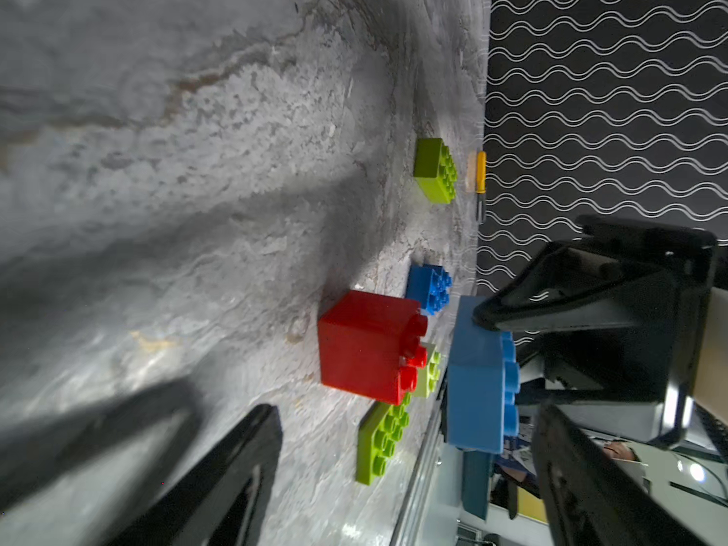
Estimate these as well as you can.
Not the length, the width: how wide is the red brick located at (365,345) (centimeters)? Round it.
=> 4 centimeters
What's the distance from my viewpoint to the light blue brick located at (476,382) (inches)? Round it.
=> 5 inches
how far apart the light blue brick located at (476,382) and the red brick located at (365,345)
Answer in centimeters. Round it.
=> 5 centimeters
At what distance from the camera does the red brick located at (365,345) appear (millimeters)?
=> 140 millimeters
